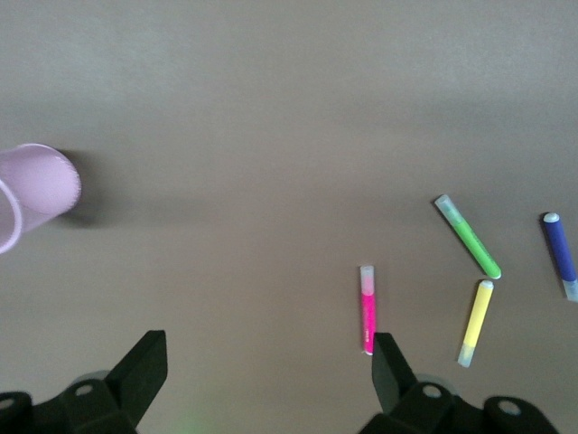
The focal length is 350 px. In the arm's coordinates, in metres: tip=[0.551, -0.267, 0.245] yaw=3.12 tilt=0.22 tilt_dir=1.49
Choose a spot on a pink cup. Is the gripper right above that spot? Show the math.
Pink cup: at (35, 185)
Where the gripper would land: (285, 207)
Offset right in the picture ≈ -0.232 m
Offset up in the picture ≈ 0.045 m
Picture right, in the arm's axes = (cos(yaw), sin(yaw)) = (cos(3.12), sin(3.12)) = (-1.000, 0.022)
Picture up, in the arm's axes = (-sin(yaw), cos(yaw)) = (-0.022, -1.000)
Move = offset right × picture right + offset up × picture up = -0.232 × (-1.000, 0.022) + 0.045 × (-0.022, -1.000) = (0.231, -0.050) m
Goal = tip + move = (0.551, -0.267) + (0.231, -0.050) = (0.782, -0.317) m
Distance to move = √(0.231² + (-0.050)²) = 0.236 m
Lined up (within 0.02 m)? 0.236 ≥ 0.02, so no
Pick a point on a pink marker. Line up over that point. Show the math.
Pink marker: at (368, 311)
Where the gripper would land: (285, 207)
Offset right in the picture ≈ 0.104 m
Offset up in the picture ≈ -0.140 m
Picture right, in the arm's axes = (cos(yaw), sin(yaw)) = (cos(3.12), sin(3.12)) = (-1.000, 0.022)
Picture up, in the arm's axes = (-sin(yaw), cos(yaw)) = (-0.022, -1.000)
Move = offset right × picture right + offset up × picture up = 0.104 × (-1.000, 0.022) + (-0.140) × (-0.022, -1.000) = (-0.101, 0.142) m
Goal = tip + move = (0.551, -0.267) + (-0.101, 0.142) = (0.450, -0.125) m
Distance to move = √((-0.101)² + 0.142²) = 0.174 m
Lined up before moving (within 0.02 m)? 0.174 ≥ 0.02, so no
